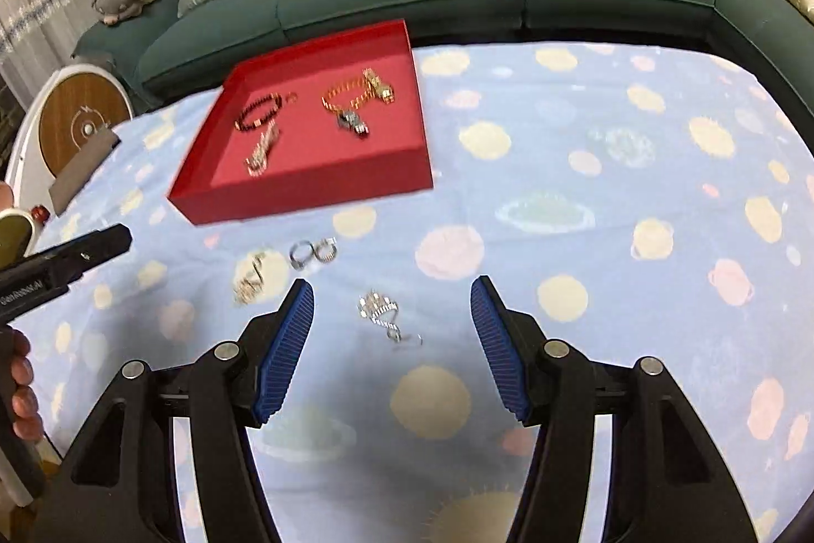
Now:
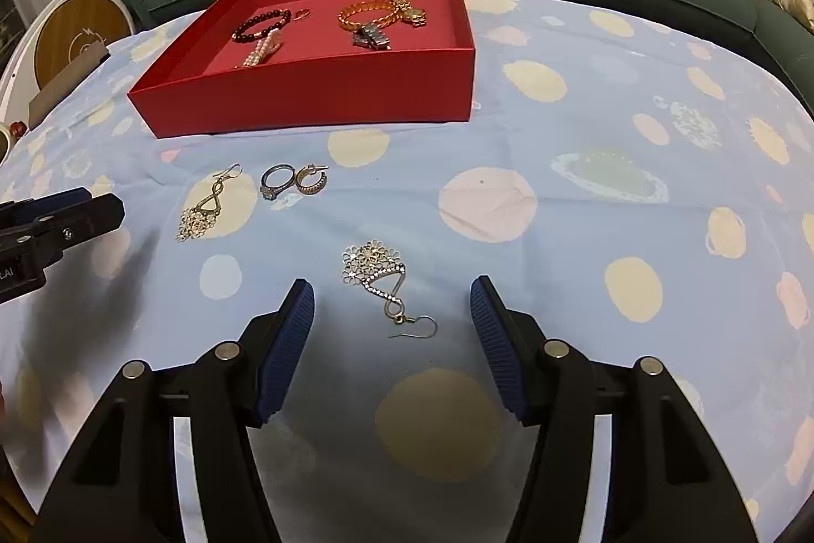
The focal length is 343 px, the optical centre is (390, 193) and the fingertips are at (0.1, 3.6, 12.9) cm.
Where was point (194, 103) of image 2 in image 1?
[223, 198]
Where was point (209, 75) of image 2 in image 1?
[235, 180]
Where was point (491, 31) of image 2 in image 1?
[448, 97]
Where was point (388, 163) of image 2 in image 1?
[378, 231]
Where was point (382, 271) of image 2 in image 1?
[383, 309]
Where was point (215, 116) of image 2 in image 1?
[240, 206]
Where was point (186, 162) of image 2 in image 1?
[226, 246]
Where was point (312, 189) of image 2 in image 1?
[328, 258]
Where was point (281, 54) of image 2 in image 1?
[282, 144]
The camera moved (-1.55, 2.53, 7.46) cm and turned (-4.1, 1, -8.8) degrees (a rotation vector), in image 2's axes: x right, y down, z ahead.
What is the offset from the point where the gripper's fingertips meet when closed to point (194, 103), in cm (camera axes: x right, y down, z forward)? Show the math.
Match in image 1: (223, 198)
Lens distortion: too large to triangulate
Estimated depth ≈ 19.6 cm
Right of the camera ≈ -13.0 cm
Down from the camera ≈ -6.0 cm
Offset = (right, down, depth) - fingertips = (-13.0, -6.0, 19.6) - (0.1, 3.6, 12.9) = (-13.1, -9.6, 6.7) cm
Is that point where the fingertips would close? no
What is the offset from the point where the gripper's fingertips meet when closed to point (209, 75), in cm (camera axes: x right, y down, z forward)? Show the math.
Match in image 1: (235, 180)
Lens distortion: too large to triangulate
Estimated depth ≈ 17.8 cm
Right of the camera ≈ -10.9 cm
Down from the camera ≈ -7.1 cm
Offset = (right, down, depth) - fingertips = (-10.9, -7.1, 17.8) - (0.1, 3.6, 12.9) = (-11.0, -10.7, 4.9) cm
Is that point where the fingertips would close? no
